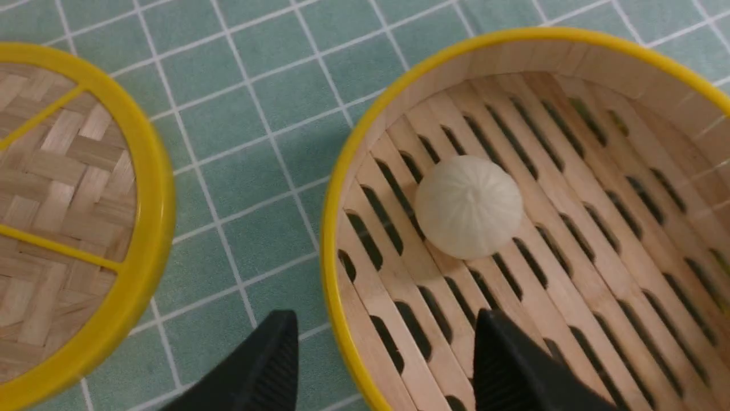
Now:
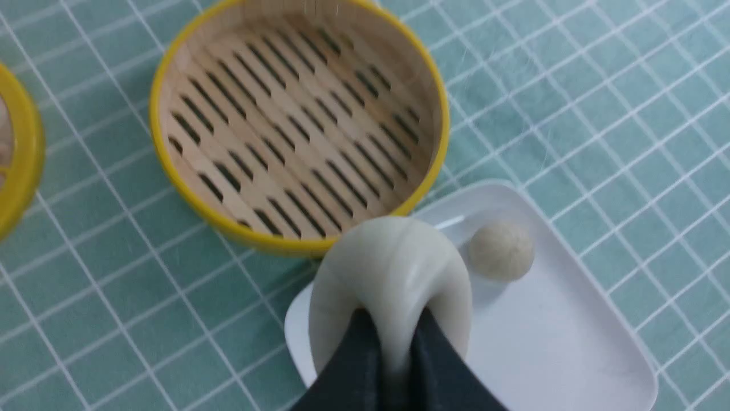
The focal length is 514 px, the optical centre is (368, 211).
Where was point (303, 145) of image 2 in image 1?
[536, 293]
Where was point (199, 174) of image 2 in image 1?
[373, 316]
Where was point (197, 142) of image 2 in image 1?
[377, 265]
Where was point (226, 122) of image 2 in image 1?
[421, 236]
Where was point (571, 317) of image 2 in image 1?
out of view
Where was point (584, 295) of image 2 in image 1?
out of view
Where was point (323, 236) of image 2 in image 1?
out of view
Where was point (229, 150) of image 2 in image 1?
[421, 285]
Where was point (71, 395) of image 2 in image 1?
out of view
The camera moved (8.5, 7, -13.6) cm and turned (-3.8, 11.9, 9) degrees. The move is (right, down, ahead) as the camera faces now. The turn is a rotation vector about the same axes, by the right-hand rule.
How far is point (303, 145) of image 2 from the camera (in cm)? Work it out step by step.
In image 1: (536, 293)
Lens distortion: small
With the camera's turn undone = (536, 293) rotated by (3.8, -11.9, -9) degrees = (431, 238)
Parallax in x = 431 - 303 = 128 px
Pixels from centre = 431 - 368 = 63 px
Depth = (focal length * move right - pixels from centre * move ahead) / parallax = (514 * 8.5 - 63 * (-13.6)) / 128 = (4369 - (-856.8)) / 128 = 5225.8 / 128 = 40.8 cm
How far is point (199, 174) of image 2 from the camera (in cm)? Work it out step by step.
In image 1: (373, 316)
Lens distortion: small
With the camera's turn undone = (373, 316) rotated by (3.8, -11.9, -9) degrees = (280, 289)
Parallax in y = 289 - 174 = 115 px
Pixels from centre = 289 - 211 = 78 px
Depth = (focal length * move down - pixels from centre * move ahead) / parallax = (514 * 7 - 78 * (-13.6)) / 115 = (3598 - (-1060.8)) / 115 = 4658.8 / 115 = 40.5 cm
